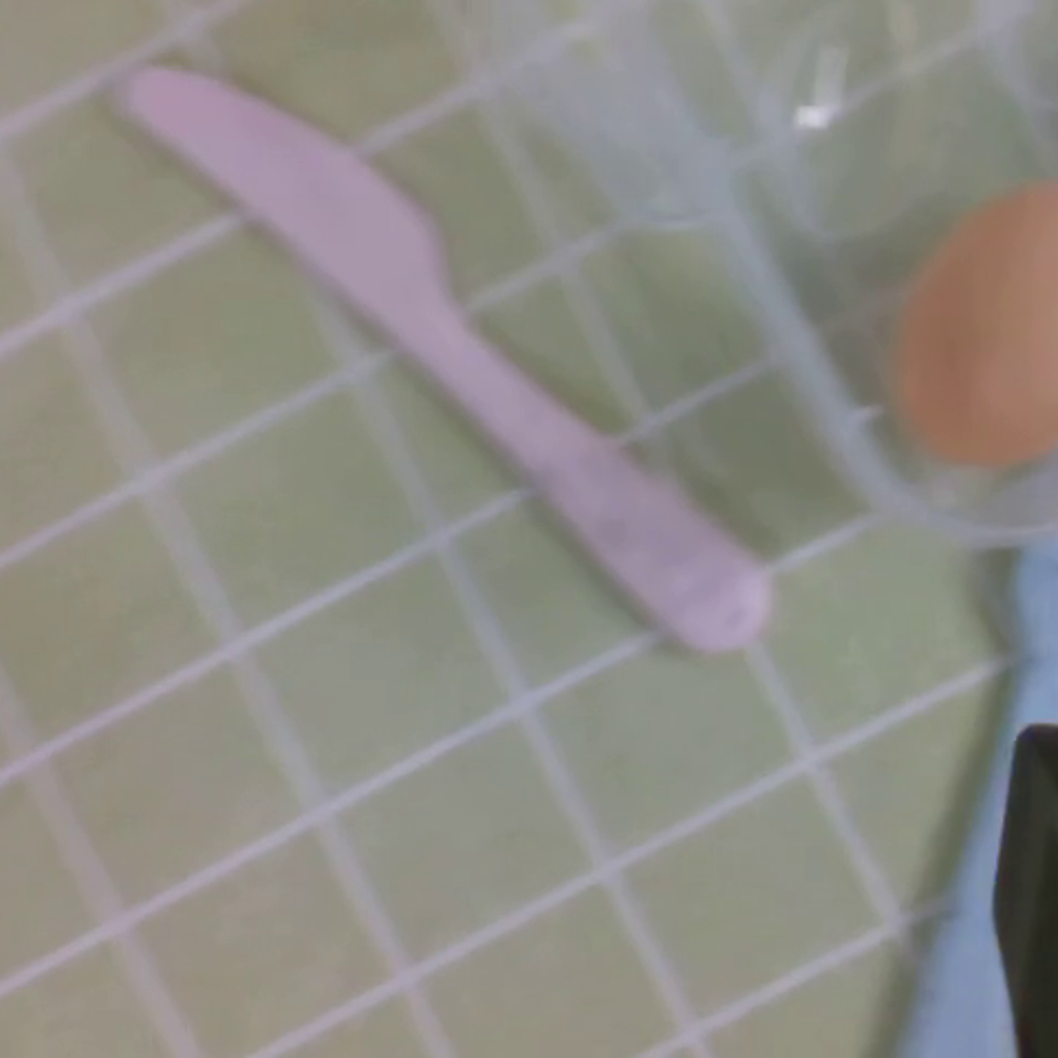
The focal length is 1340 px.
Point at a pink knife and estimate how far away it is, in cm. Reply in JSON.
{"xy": [318, 199], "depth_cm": 28.2}
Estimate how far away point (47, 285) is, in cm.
28.8
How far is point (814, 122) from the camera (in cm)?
27.6
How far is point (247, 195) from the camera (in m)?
0.283
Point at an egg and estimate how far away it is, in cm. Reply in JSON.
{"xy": [1023, 320], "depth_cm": 23.0}
